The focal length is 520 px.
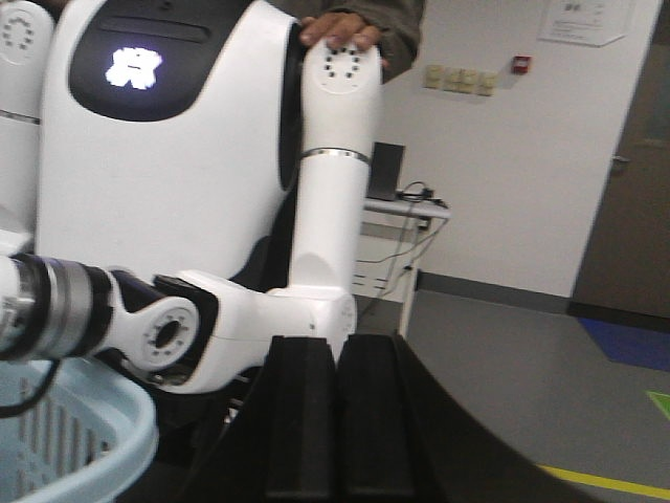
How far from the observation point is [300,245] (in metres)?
0.63

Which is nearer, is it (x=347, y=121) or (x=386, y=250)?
(x=347, y=121)

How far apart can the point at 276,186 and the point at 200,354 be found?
0.30m

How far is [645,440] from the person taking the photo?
215.2 centimetres

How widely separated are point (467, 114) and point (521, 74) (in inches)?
15.20

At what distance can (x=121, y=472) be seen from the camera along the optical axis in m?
0.29

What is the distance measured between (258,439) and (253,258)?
609mm

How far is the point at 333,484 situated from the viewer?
7.9 cm

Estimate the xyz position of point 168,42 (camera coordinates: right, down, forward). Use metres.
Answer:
(-0.186, -0.215, 0.582)

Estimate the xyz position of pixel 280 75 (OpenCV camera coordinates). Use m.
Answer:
(-0.064, -0.188, 0.614)

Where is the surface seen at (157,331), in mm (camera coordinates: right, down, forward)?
(-120, 67, 354)

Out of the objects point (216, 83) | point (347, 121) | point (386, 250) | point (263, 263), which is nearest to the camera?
point (216, 83)

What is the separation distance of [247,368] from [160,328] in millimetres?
127

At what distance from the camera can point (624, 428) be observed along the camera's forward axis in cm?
222.9

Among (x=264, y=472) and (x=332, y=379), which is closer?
(x=264, y=472)

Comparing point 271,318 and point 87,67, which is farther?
point 87,67

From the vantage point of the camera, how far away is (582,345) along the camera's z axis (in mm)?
3062

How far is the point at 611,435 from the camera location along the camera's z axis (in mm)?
2157

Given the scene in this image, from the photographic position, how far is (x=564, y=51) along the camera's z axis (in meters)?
3.08

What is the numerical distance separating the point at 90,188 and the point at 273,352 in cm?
54.9

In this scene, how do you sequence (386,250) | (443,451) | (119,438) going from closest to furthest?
(443,451) < (119,438) < (386,250)

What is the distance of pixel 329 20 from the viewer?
2.067 ft

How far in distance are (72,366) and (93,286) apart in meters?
0.09
